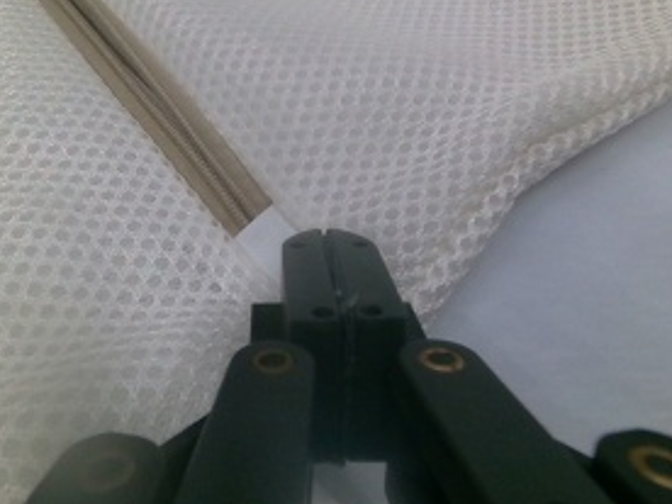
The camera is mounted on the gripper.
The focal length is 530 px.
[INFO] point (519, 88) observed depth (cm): 12
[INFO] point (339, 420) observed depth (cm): 8
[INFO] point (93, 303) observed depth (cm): 9
